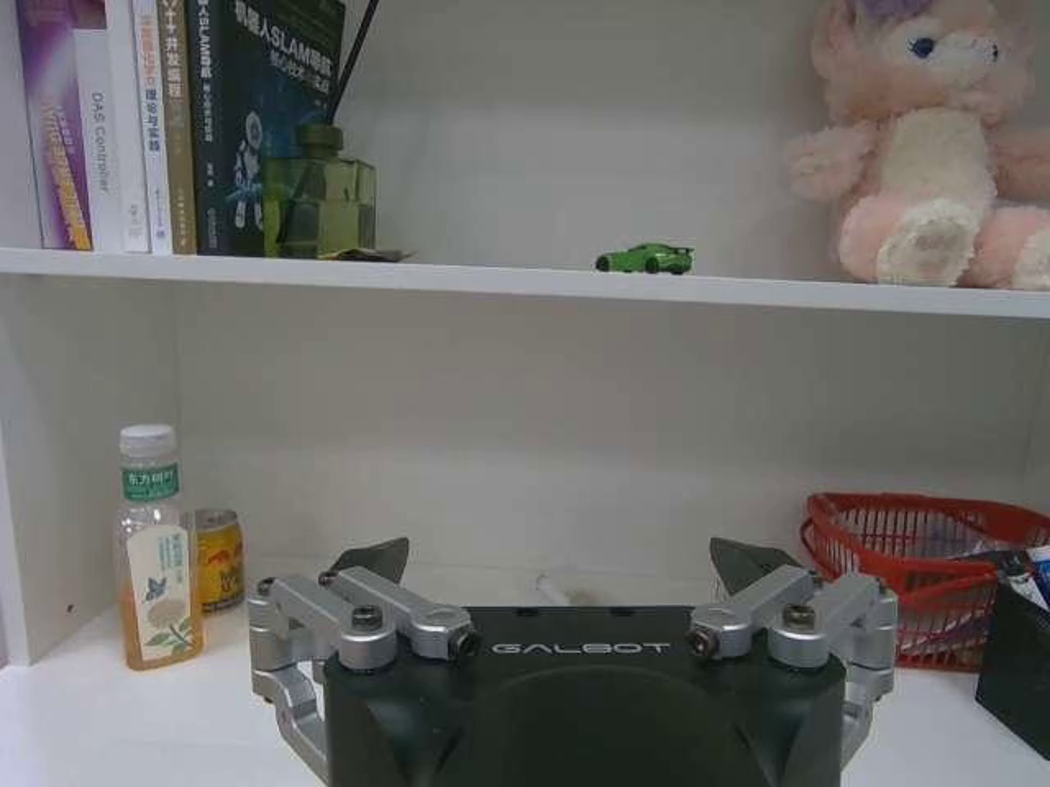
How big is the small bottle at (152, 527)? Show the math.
Physical span ≈ 20.7 cm
Endpoints: (143, 425), (165, 665)
Span in pixels = √((165 − 143)² + (665 − 425)²) = 241 px
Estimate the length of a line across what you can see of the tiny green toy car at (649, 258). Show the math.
Physical span ≈ 7.4 cm
Endpoints: (601, 256), (691, 260)
Span in pixels = √((691 − 601)² + (260 − 256)²) = 90 px
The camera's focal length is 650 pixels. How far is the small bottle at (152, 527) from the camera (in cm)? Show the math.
Distance = focal length × physical span ÷ span in pixels = 650 × 20.7 ÷ 241 = 55.8 cm
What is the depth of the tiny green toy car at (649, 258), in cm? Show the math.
Distance = focal length × physical span ÷ span in pixels = 650 × 7.4 ÷ 90 = 53.4 cm
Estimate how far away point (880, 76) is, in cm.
55.0
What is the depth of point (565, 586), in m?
0.719
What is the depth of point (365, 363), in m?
0.724
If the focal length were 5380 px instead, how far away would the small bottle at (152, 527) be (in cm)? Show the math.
Distance = focal length × physical span ÷ span in pixels = 5380 × 20.7 ÷ 241 = 462.1 cm
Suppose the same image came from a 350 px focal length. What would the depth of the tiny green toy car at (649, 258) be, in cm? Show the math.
Distance = focal length × physical span ÷ span in pixels = 350 × 7.4 ÷ 90 = 28.8 cm
